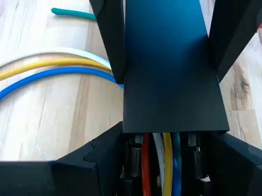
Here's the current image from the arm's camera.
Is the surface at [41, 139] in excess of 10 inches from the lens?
No
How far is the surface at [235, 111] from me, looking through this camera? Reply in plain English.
5.6 inches from the camera.
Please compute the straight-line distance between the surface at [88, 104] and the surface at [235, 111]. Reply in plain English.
Around 4.9 inches.
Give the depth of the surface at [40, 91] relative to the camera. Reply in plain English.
Estimated at 6.2 inches.
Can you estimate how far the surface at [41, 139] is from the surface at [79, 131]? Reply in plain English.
Just about 1.1 inches.
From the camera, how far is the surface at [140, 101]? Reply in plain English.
It's roughly 3.6 inches from the lens.
